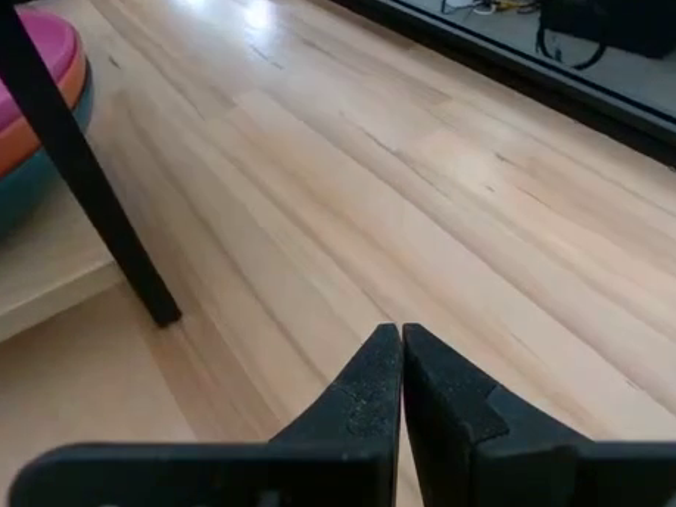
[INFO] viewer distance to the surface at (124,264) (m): 0.188
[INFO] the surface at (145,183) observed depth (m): 0.276
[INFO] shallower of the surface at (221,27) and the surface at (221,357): surface at (221,357)
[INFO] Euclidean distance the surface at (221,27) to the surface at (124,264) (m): 0.302
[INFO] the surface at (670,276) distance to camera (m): 0.205
